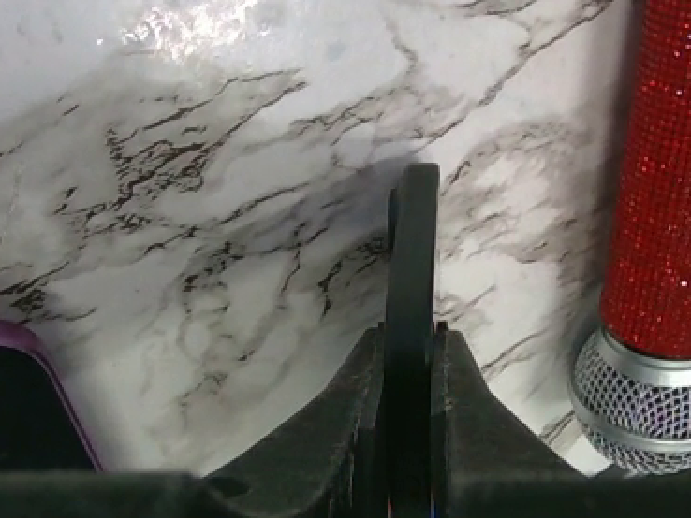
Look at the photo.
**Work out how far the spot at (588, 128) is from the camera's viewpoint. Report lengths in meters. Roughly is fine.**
Around 0.20 meters

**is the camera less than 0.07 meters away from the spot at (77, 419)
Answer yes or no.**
No

